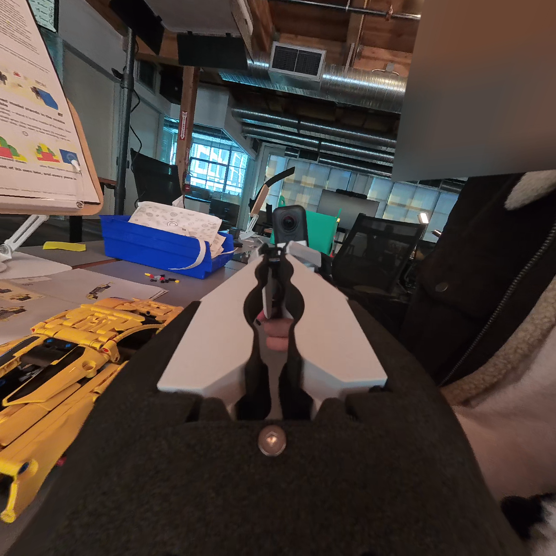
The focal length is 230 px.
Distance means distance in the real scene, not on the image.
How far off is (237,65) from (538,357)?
3.139 feet

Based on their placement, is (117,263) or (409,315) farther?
(117,263)

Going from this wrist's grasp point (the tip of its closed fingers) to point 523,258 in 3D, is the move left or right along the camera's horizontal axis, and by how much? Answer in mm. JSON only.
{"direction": "right", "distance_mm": 215}

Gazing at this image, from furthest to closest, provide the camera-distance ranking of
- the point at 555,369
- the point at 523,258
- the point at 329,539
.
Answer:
the point at 523,258 > the point at 555,369 > the point at 329,539

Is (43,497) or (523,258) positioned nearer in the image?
(43,497)

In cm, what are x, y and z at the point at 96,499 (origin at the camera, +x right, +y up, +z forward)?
(-3.2, -4.0, 4.2)

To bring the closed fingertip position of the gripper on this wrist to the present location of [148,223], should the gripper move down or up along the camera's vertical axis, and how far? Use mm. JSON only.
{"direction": "up", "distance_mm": 136}

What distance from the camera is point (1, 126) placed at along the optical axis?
34.7 cm

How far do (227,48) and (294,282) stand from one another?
3.028 feet

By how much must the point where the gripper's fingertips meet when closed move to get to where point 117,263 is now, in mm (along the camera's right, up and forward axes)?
(-396, 22, 422)

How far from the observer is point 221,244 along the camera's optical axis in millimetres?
695

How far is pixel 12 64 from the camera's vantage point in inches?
14.58

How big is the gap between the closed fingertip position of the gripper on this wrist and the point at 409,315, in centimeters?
24.8

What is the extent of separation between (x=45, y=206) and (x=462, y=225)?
60.0cm

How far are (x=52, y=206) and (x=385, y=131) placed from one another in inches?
232.29

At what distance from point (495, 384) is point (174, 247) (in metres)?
0.60

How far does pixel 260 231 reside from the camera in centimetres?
343.0

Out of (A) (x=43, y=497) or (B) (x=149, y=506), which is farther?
(A) (x=43, y=497)

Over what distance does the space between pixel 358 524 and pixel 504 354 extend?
0.850 ft

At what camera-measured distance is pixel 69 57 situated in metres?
3.20

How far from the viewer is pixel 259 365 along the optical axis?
30.2 centimetres

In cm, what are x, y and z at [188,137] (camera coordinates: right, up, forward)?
(-160.4, 249.8, 416.2)

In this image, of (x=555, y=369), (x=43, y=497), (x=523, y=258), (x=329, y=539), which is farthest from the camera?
(x=523, y=258)

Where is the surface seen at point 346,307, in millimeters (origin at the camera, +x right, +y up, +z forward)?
(27, -12, 92)

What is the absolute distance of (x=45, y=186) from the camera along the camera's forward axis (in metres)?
0.39

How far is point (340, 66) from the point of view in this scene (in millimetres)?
2974

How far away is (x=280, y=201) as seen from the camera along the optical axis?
1.52 meters
